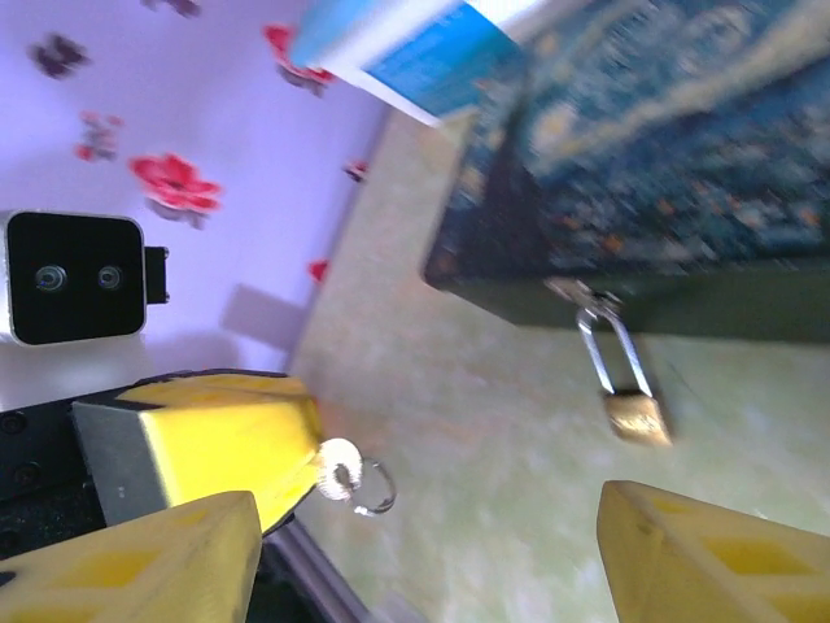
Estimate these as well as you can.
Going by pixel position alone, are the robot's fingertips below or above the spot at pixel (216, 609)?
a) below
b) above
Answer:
b) above
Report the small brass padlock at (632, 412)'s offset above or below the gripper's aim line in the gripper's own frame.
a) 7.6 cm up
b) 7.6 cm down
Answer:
b) 7.6 cm down
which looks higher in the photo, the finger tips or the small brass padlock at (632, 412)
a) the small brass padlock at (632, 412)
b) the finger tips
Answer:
a) the small brass padlock at (632, 412)
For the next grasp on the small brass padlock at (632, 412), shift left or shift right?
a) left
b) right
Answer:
b) right
